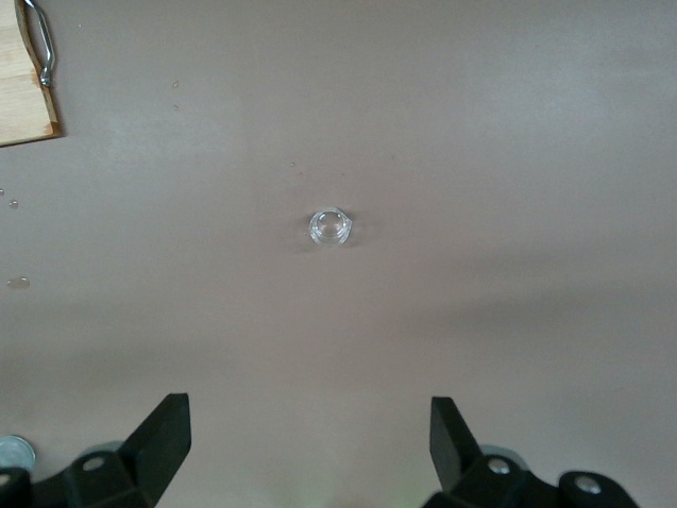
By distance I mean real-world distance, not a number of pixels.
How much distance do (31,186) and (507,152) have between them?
640 millimetres

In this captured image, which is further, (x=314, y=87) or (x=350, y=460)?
(x=350, y=460)

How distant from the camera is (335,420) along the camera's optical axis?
618 mm

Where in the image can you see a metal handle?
(47,50)

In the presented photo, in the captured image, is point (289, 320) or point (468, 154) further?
point (289, 320)

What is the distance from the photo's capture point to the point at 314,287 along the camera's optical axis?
57.8cm

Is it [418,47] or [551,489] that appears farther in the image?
[418,47]

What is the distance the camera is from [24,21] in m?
0.51

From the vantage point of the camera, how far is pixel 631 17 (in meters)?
0.51

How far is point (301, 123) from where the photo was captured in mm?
536

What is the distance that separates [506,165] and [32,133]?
2.020 ft

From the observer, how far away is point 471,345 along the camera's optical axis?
59.5 centimetres

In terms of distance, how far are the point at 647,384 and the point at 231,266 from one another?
638 millimetres

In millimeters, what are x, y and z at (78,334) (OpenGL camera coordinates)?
(-377, -116, -592)

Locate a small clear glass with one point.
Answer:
[328,225]

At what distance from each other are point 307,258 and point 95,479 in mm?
476

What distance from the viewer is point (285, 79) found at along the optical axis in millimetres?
526

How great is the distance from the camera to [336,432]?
62.2 centimetres

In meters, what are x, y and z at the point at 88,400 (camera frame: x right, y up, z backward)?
(-0.374, -0.219, -0.612)
